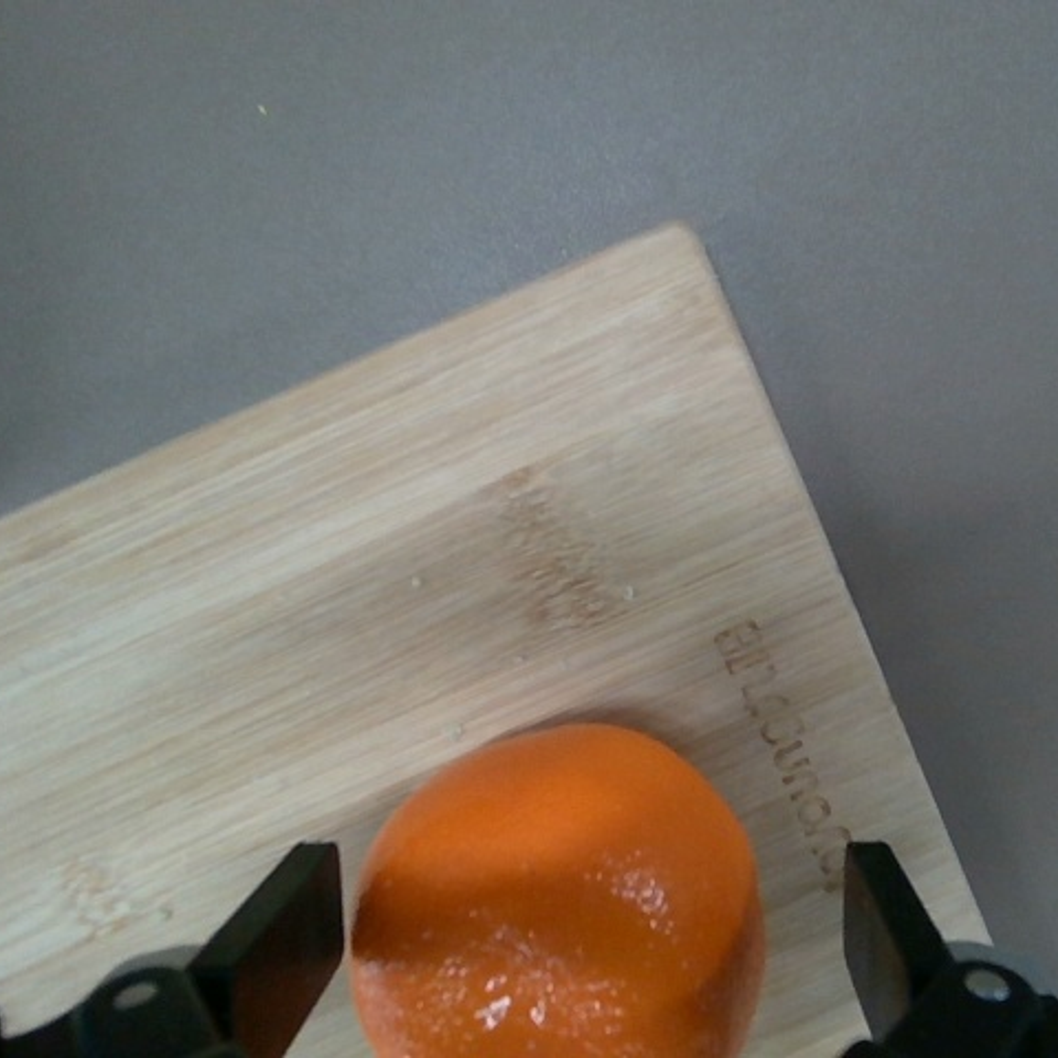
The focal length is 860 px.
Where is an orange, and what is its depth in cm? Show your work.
Position in the image: (560, 891)
Endpoints: (360, 890), (757, 890)
Apparent size = 757 - 360 = 397 px
Physical size ≈ 7.1 cm
Distance = focal length × physical size / apparent size = 860 × 7.1 / 397 = 15.4 cm
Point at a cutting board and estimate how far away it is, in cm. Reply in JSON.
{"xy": [532, 516], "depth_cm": 18.1}
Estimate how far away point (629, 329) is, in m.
0.177
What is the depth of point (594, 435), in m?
0.179
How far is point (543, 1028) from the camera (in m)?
0.135
